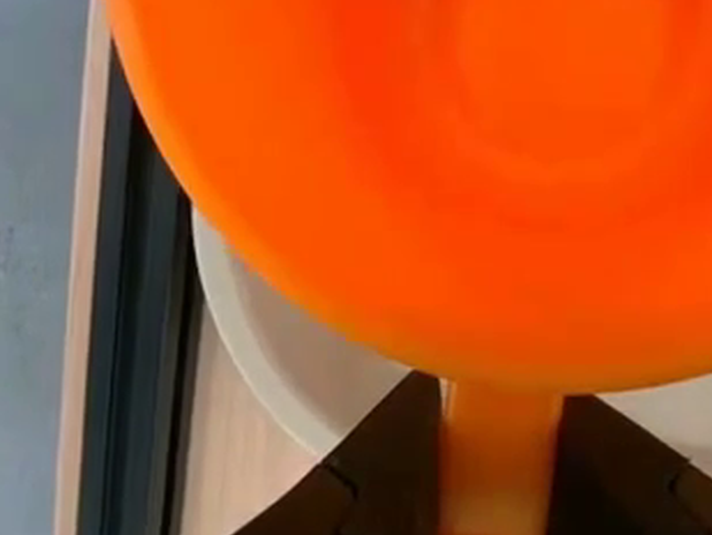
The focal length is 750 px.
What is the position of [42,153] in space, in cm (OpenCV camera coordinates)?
(-47.5, -17.2, 115.7)

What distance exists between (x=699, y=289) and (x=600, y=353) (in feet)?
0.034

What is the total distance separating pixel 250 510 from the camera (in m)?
0.196

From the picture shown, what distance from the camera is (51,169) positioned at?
3.793 ft

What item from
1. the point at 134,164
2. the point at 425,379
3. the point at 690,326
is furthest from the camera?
the point at 134,164

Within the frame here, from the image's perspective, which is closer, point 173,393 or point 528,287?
point 528,287

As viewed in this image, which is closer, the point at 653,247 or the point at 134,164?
the point at 653,247

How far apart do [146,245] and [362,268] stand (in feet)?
0.371

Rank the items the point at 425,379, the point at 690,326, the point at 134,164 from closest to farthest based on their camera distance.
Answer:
the point at 690,326 → the point at 425,379 → the point at 134,164

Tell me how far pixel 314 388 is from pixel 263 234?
101 mm

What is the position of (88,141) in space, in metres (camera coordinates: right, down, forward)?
(-0.064, -0.030, 0.181)

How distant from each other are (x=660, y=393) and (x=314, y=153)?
4.96 inches

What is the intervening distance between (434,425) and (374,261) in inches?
1.03

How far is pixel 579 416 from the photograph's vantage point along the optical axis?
0.087 metres

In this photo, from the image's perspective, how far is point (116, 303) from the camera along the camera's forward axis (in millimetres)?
179

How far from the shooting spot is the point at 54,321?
1.195 meters

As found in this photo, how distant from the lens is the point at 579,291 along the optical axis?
6.8 cm

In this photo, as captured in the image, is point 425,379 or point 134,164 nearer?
point 425,379

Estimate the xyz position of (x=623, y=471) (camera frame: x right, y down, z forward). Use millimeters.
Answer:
(27, 20, 73)

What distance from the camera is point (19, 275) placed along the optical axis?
1.198 metres

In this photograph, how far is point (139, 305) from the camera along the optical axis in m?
0.177

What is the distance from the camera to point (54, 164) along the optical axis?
1.154m
